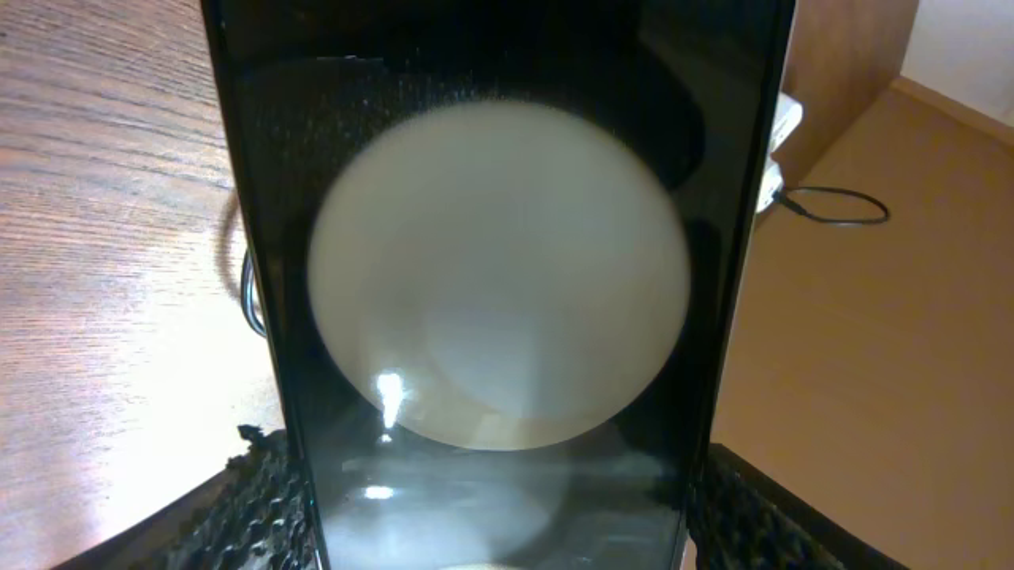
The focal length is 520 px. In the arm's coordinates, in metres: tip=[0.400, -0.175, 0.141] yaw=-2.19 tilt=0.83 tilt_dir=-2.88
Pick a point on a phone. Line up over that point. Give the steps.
Phone: at (460, 483)
Spot straight below the gripper: (502, 468)
Offset right in the picture ≈ -0.008 m
Offset up in the picture ≈ 0.003 m
Picture right, in the arm's axes = (cos(yaw), sin(yaw)) = (cos(-2.19), sin(-2.19)) = (-0.580, -0.814)
Picture up, in the arm's axes = (-sin(yaw), cos(yaw)) = (0.814, -0.580)
Move = offset right · picture right + offset up · picture up = -0.008 · (-0.580, -0.814) + 0.003 · (0.814, -0.580) = (0.007, 0.005) m
Goal = tip + move = (0.400, -0.175) + (0.007, 0.005) = (0.407, -0.170) m
Distance to move = √(0.007² + 0.005²) = 0.009 m
Lined up already (within 0.02 m)? 0.009 < 0.02, so yes
